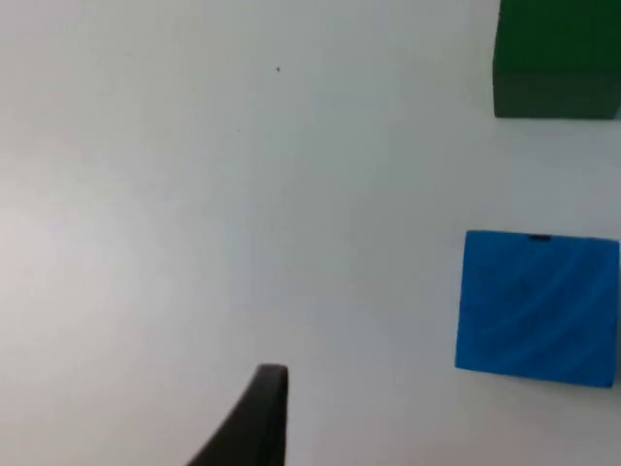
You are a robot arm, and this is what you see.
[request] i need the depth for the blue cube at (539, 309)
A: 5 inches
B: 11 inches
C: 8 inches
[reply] C: 8 inches
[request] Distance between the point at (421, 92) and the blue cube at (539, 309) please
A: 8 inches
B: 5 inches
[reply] B: 5 inches
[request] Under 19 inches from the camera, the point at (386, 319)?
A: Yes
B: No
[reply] A: Yes
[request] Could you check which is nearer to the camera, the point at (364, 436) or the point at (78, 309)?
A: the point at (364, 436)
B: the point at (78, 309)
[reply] A: the point at (364, 436)
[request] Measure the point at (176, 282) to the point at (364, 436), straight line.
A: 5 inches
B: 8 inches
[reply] A: 5 inches
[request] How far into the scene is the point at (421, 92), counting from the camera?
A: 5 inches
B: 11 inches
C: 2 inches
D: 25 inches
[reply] B: 11 inches
